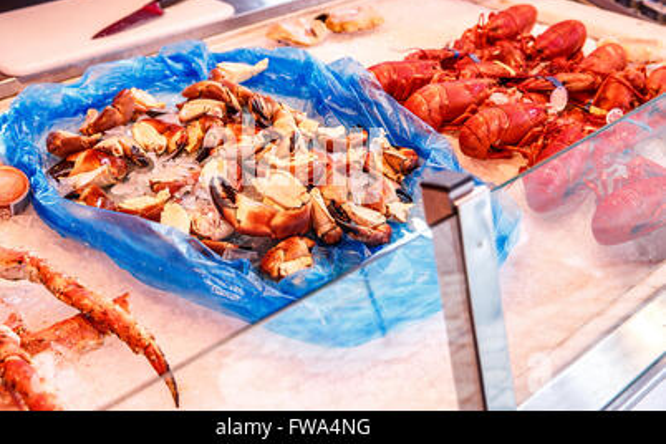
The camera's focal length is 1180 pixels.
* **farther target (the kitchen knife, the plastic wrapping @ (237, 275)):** The kitchen knife
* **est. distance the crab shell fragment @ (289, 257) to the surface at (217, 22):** 0.76 m
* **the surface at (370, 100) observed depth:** 1.81 m
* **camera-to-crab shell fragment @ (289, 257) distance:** 1.48 m
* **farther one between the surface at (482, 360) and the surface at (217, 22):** The surface at (217, 22)
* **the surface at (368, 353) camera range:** 1.31 m
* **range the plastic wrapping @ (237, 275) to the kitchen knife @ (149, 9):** 0.81 m
